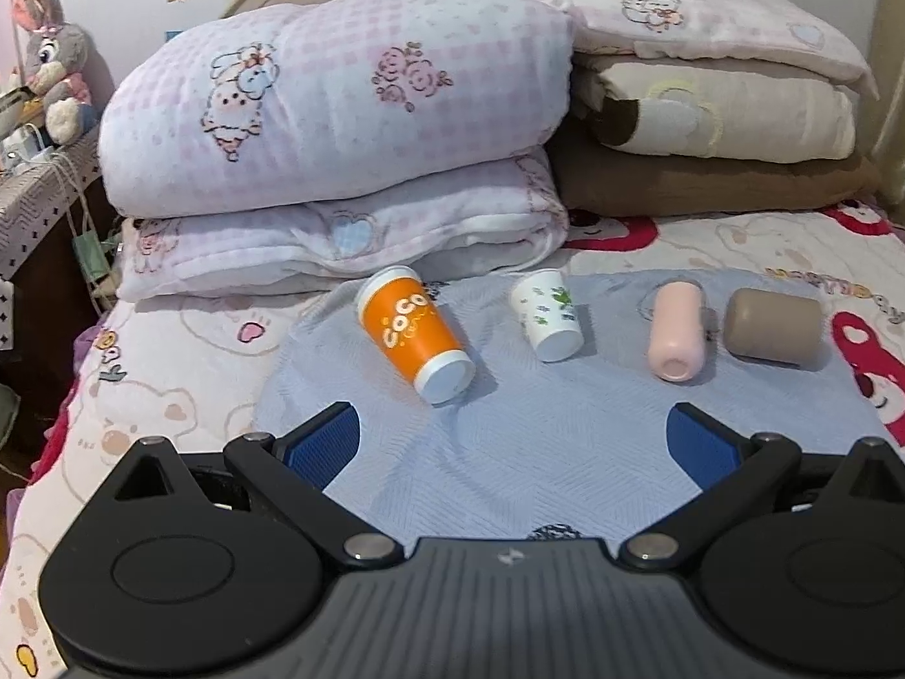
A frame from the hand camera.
is the white printed cup @ (542,305) thinner than 5 inches across
Write 1 for yes and 0 for no.
1
Need the farther of the blue cloth and the white printed cup @ (542,305) from the camera.
the white printed cup
Tell me the distance between the camera and the pink cup @ (676,354). Use inches. No need to be exact. Say it as you would aloud.
eighteen inches
Please estimate the real-world length of the white printed cup @ (542,305), taking its longest visible dimension. Use inches. No need to be exact. Say it as you would aloud.
four inches
dist the blue cloth @ (542,444) to the white printed cup @ (542,305)? Use inches. No need to be exact. Say it as you would aloud.
six inches
